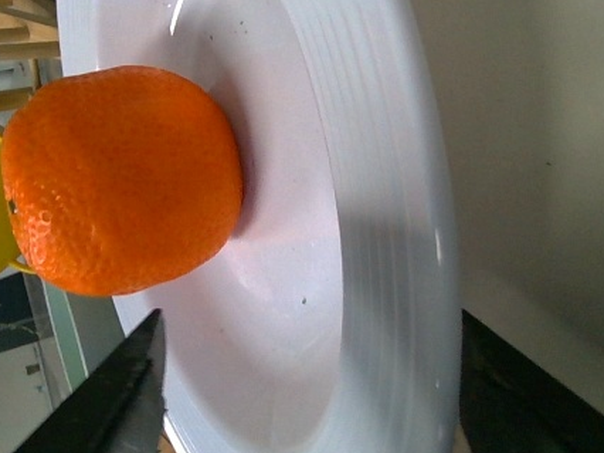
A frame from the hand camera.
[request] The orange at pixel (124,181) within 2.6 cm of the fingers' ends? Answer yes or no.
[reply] No
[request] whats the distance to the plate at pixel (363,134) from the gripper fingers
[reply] About 40 mm.
